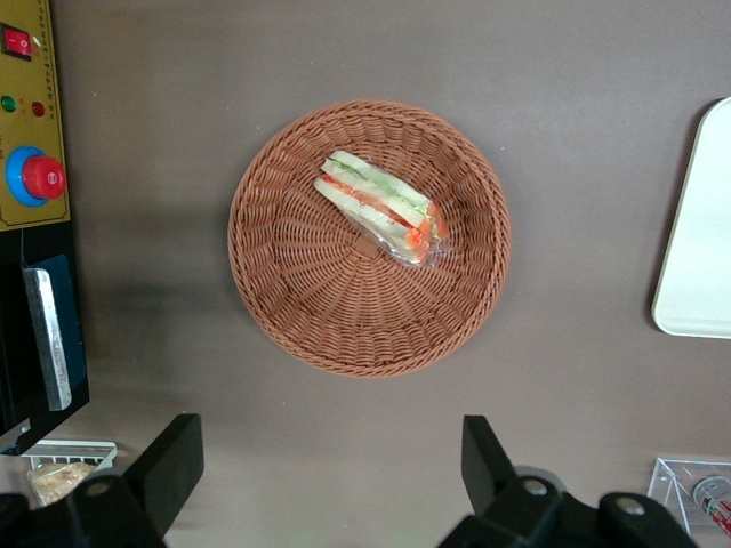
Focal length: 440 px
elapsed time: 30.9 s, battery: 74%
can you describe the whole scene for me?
a round brown wicker basket with a wrapped sandwich in it sits on a plain grey surface. there's a yellow and black machine with a red button on the left, a white tray on the right, and a clear container with a can at the lower right. two black gripper fingers show along the bottom edge, with a white rack holding a wrapped item near the left one.
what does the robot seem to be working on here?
probably handling packaged food, though the exact task isn't clear
Please tell me whether the sandwich @ (384, 209) or the basket @ (297, 309) is farther from the camera. Return JSON.
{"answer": "basket"}
Which one is more in the foreground, the spot at (430, 119) or the spot at (154, 139)? Return JSON.
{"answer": "spot at (430, 119)"}
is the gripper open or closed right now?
it's open
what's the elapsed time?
30.9 s
